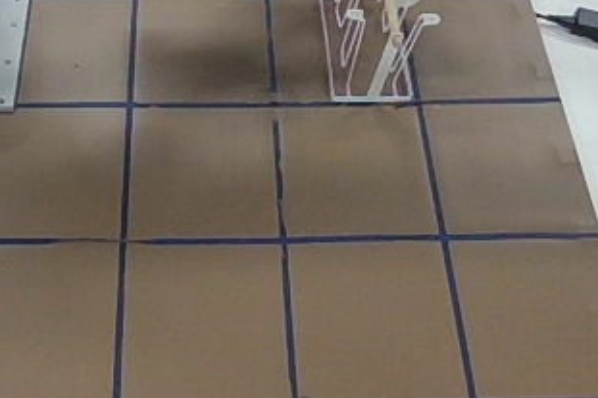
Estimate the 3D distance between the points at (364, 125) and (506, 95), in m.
0.250
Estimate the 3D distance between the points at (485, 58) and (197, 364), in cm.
71.2
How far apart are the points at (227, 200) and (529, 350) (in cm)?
47.0
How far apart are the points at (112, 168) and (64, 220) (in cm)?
11.1
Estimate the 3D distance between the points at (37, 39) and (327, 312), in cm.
67.4
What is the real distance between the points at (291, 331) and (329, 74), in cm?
44.3
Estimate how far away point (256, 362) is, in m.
0.973
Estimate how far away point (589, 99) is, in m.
1.267
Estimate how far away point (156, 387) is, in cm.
95.7
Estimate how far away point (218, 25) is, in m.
1.261
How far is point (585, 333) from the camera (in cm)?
98.4
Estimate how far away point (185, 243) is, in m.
1.058
